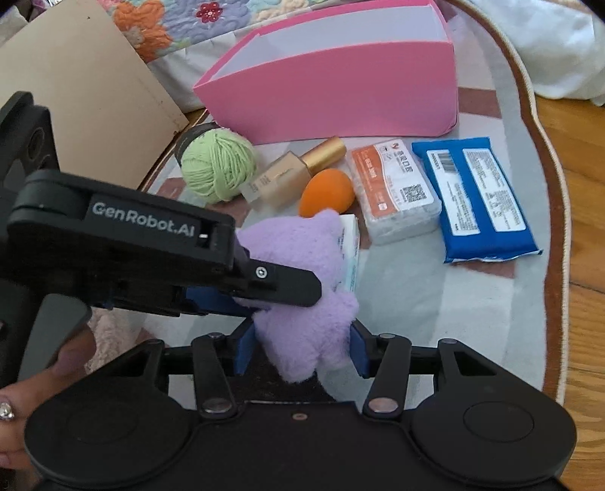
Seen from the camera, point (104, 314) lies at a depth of 22.2 centimeters.
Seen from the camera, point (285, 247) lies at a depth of 15.3 centimeters.
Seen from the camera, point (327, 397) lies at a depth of 17.6 centimeters.
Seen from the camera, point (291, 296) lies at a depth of 12.6 centimeters.
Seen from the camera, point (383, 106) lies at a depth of 22.9 centimeters.
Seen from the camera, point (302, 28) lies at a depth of 32.3 centimeters.
